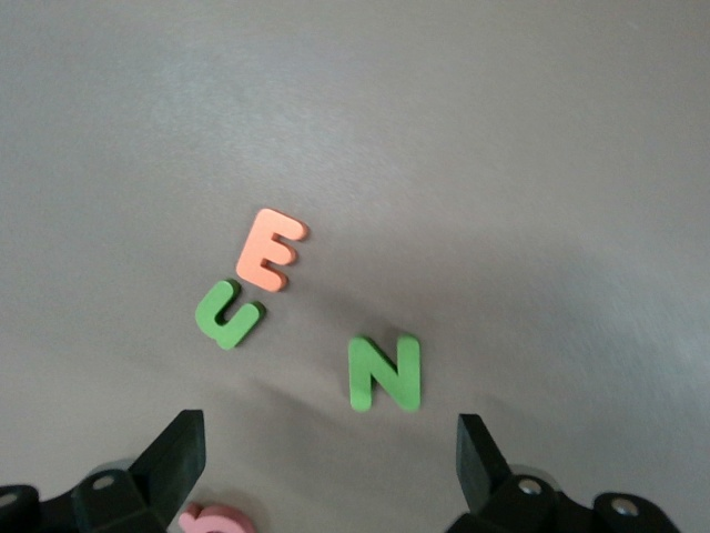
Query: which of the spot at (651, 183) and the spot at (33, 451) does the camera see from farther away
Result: spot at (33, 451)
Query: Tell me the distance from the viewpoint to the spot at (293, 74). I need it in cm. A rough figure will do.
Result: 17
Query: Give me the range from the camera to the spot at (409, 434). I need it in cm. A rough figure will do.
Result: 19
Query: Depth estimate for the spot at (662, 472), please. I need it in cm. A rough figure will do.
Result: 18
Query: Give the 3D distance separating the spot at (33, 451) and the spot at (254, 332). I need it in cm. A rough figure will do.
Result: 13
